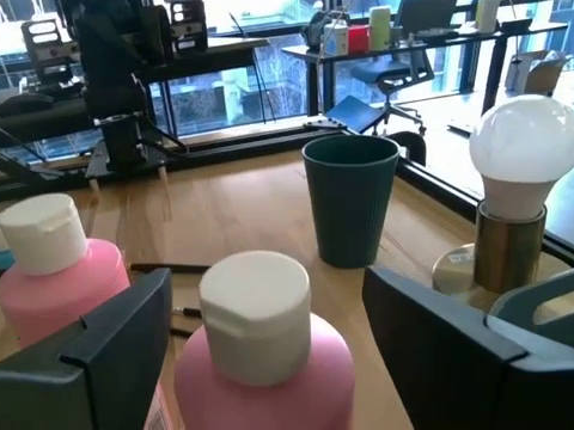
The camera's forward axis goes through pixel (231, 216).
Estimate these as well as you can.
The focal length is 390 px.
If the gripper's fingertips are the origin and the axes are the camera's (x forward, y right, z up), what are the pink bottle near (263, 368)'s coordinates in centimeters? -> (-2.3, -0.5, -1.6)
